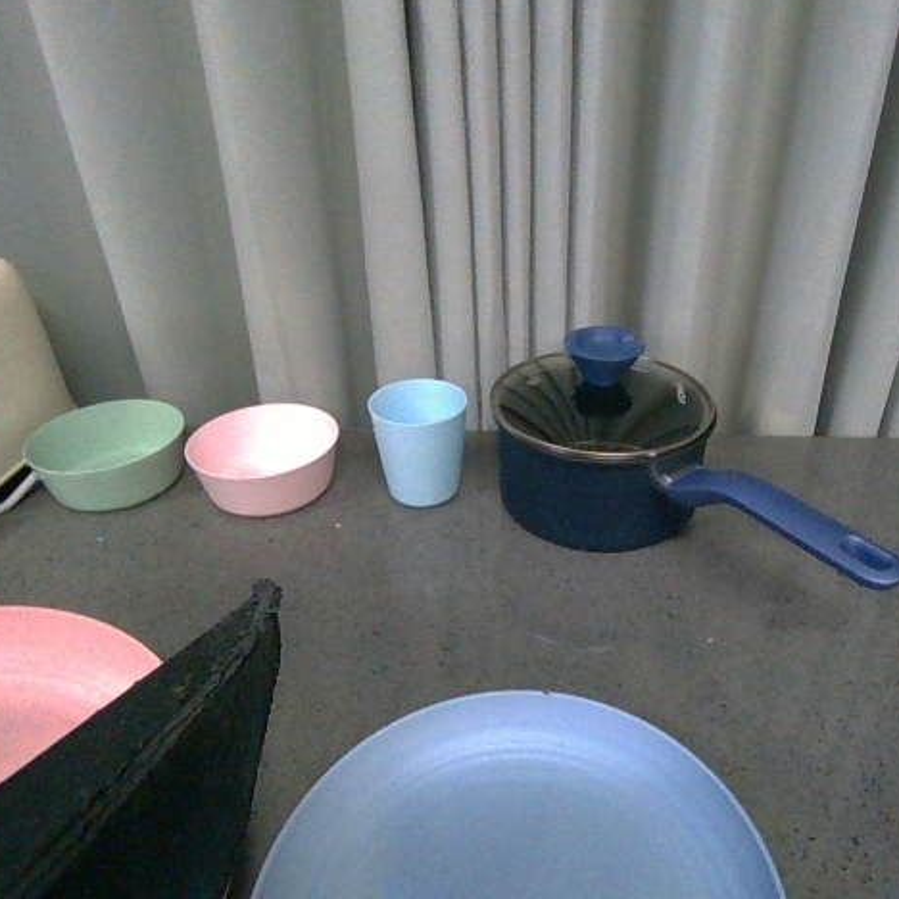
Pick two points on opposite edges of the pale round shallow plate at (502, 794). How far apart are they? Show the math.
Actual span: about 19.8 cm
Edges: (306, 795), (732, 795)
Apparent span = 732 - 306 = 426 px
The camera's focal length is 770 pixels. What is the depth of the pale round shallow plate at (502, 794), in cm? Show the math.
Depth = focal length * actual span / apparent span = 770 * 19.8 / 426 = 35.8 cm
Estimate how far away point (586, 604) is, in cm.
51.3
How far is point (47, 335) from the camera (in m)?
0.650
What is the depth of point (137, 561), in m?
0.546
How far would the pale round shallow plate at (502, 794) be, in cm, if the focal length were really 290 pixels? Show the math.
Depth = focal length * actual span / apparent span = 290 * 19.8 / 426 = 13.5 cm
